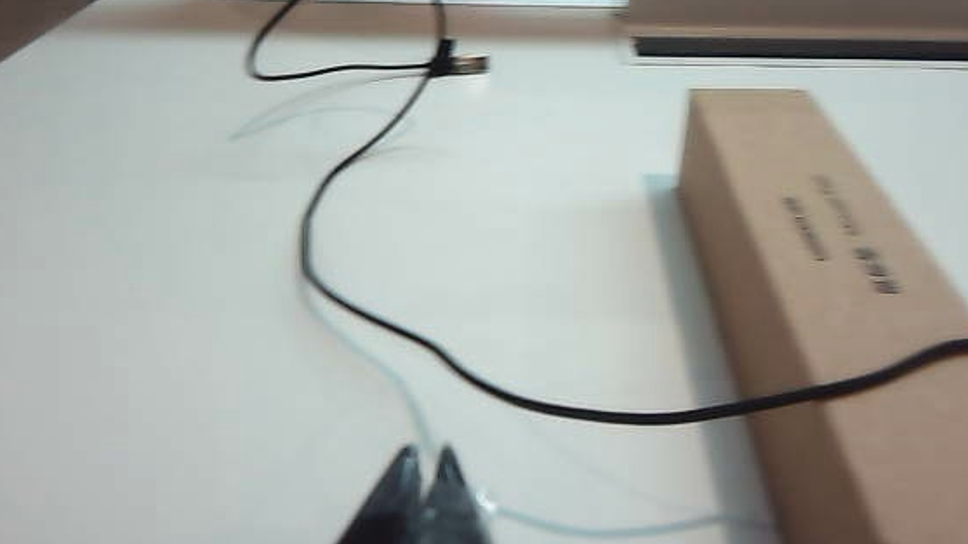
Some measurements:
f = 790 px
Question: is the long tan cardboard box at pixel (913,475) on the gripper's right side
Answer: yes

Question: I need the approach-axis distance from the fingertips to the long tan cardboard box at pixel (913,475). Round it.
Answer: roughly 0.08m

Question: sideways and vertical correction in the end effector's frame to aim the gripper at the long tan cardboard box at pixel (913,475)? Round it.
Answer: right by 0.12m; down by 0.10m

